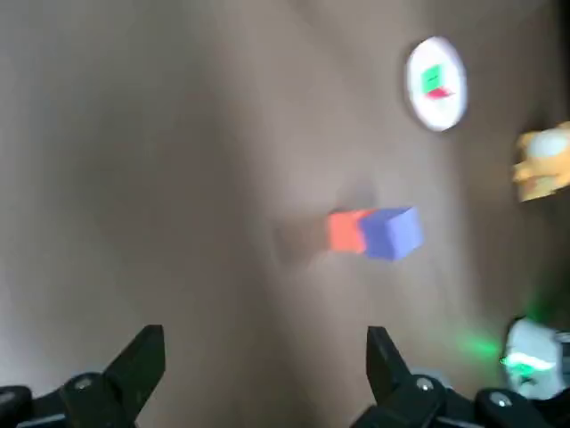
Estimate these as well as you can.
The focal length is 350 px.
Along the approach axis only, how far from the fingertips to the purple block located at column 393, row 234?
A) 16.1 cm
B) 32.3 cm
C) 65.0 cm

B) 32.3 cm

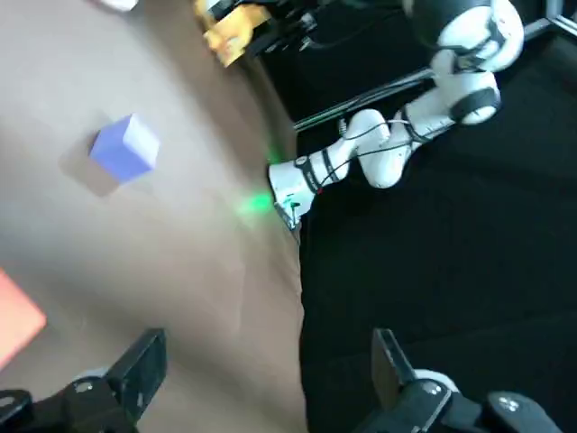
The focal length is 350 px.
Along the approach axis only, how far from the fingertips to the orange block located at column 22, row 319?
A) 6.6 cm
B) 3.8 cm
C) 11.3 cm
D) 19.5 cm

C) 11.3 cm

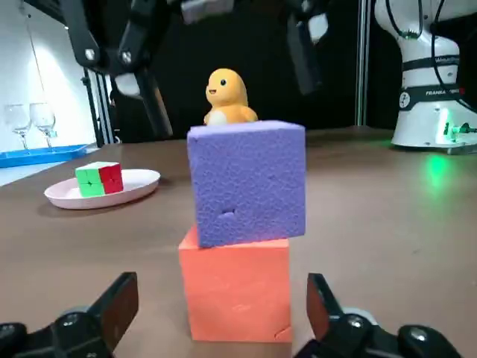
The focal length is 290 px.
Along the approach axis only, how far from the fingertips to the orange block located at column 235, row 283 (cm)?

0.7 cm

